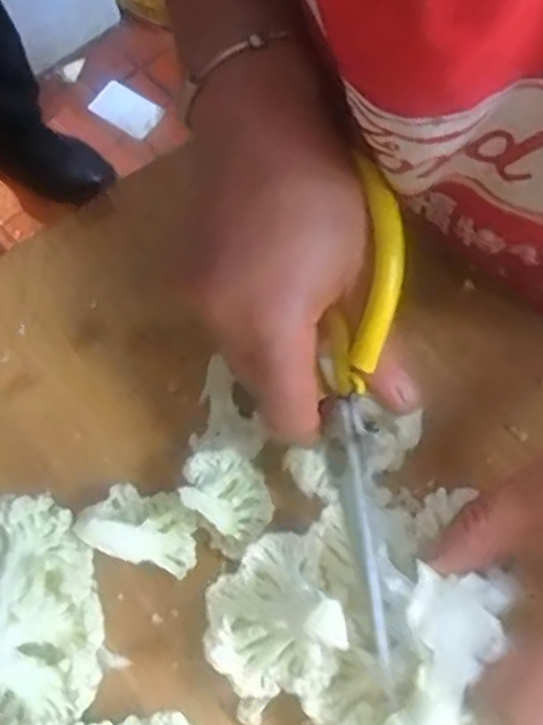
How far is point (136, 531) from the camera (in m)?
0.315
